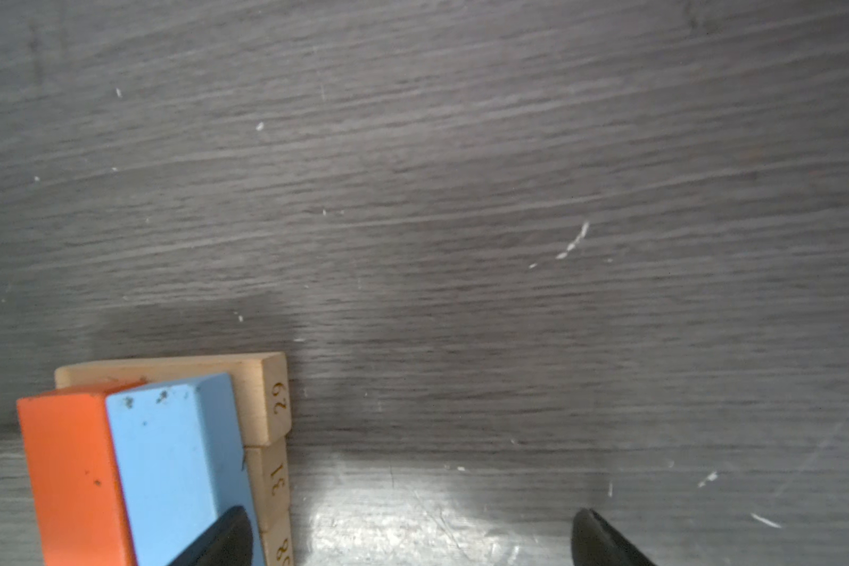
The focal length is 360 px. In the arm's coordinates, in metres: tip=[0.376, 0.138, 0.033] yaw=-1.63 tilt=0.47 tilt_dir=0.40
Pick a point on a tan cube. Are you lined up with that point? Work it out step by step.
Tan cube: at (279, 553)
Where the gripper would land: (427, 487)
Error right in the picture ≈ -0.047 m
Error up in the picture ≈ -0.021 m
Picture right, in the arm's axes = (cos(yaw), sin(yaw)) = (cos(-1.63), sin(-1.63)) = (-0.059, -0.998)
Picture up, in the arm's axes = (-sin(yaw), cos(yaw)) = (0.998, -0.059)
Move = error right × picture right + error up × picture up = -0.047 × (-0.059, -0.998) + (-0.021) × (0.998, -0.059) = (-0.018, 0.048) m
Goal = tip + move = (0.376, 0.138) + (-0.018, 0.048) = (0.358, 0.186) m
Distance to move = √((-0.018)² + 0.048²) = 0.051 m
Lined up (within 0.02 m)? 0.051 ≥ 0.02, so no
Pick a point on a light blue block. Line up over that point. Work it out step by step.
Light blue block: at (183, 475)
Where the gripper would land: (427, 487)
Error right in the picture ≈ -0.061 m
Error up in the picture ≈ 0.011 m
Picture right, in the arm's axes = (cos(yaw), sin(yaw)) = (cos(-1.63), sin(-1.63)) = (-0.059, -0.998)
Picture up, in the arm's axes = (-sin(yaw), cos(yaw)) = (0.998, -0.059)
Move = error right × picture right + error up × picture up = -0.061 × (-0.059, -0.998) + 0.011 × (0.998, -0.059) = (0.015, 0.060) m
Goal = tip + move = (0.376, 0.138) + (0.015, 0.060) = (0.391, 0.198) m
Distance to move = √(0.015² + 0.060²) = 0.062 m
Lined up before moving (within 0.02 m)? 0.062 ≥ 0.02, so no
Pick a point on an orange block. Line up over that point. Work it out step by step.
Orange block: at (63, 418)
Where the gripper would land: (427, 487)
Error right in the picture ≈ -0.099 m
Error up in the picture ≈ 0.024 m
Picture right, in the arm's axes = (cos(yaw), sin(yaw)) = (cos(-1.63), sin(-1.63)) = (-0.059, -0.998)
Picture up, in the arm's axes = (-sin(yaw), cos(yaw)) = (0.998, -0.059)
Move = error right × picture right + error up × picture up = -0.099 × (-0.059, -0.998) + 0.024 × (0.998, -0.059) = (0.030, 0.097) m
Goal = tip + move = (0.376, 0.138) + (0.030, 0.097) = (0.406, 0.235) m
Distance to move = √(0.030² + 0.097²) = 0.102 m
Lined up before moving (within 0.02 m)? 0.102 ≥ 0.02, so no
